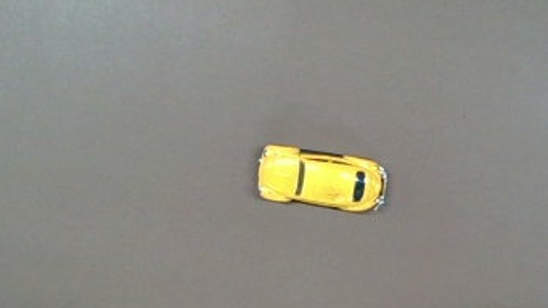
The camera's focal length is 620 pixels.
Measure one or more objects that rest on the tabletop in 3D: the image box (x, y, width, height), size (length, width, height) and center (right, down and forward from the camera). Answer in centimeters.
yellow toy car: [257, 144, 130, 68], [10.7, 4.6, 3.9], [4.2, 2.0, 53.4] cm

